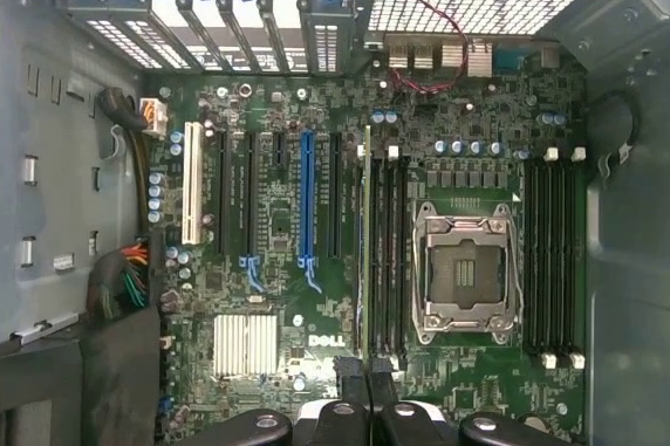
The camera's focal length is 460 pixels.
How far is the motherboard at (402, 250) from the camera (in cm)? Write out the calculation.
True size ≈ 30.5 cm
Endpoints: (165, 252), (582, 249)
Size in pixels = √((582 − 165)² + (252 − 249)²) = 417 px
Depth = focal length × true size / size in pixels = 460 × 30.5 / 417 = 33.6 cm
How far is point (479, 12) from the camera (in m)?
0.272
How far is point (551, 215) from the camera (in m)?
0.341
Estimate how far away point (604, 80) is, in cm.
31.8
